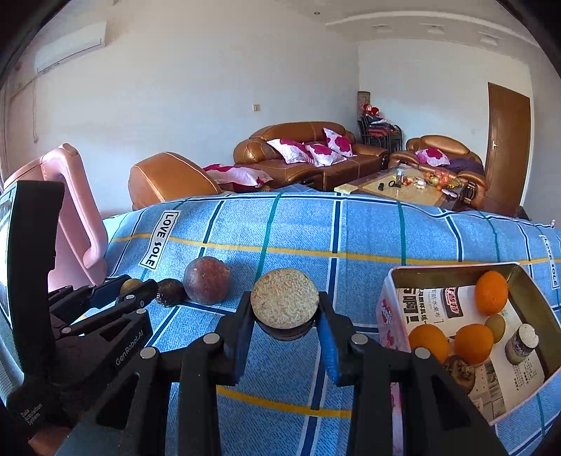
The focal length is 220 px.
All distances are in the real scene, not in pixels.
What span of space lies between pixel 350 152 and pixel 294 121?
896 mm

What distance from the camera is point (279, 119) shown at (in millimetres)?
2534

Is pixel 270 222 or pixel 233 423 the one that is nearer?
pixel 233 423

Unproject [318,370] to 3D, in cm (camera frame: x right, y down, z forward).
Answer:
(2.7, 9.9, 14.3)

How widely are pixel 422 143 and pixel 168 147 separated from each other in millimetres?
3626

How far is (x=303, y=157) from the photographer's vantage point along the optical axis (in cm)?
203.4

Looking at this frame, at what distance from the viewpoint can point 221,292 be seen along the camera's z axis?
196 mm

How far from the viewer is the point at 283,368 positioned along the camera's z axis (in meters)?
0.147

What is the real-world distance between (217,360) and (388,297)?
5.40 inches

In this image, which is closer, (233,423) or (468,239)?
(233,423)

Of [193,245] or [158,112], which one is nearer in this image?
[193,245]

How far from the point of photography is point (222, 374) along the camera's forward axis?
62 mm

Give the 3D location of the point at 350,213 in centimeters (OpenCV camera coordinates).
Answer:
(8.0, -3.3, 24.5)

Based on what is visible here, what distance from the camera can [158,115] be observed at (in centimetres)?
157.7

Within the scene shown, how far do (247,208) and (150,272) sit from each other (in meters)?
0.157

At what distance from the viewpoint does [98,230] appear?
19.5 centimetres

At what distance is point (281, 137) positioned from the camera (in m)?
2.314

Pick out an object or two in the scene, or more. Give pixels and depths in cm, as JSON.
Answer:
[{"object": "dark wrinkled fruit", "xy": [171, 292], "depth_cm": 20.1}, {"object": "pink tin box", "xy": [389, 309], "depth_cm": 14.6}]
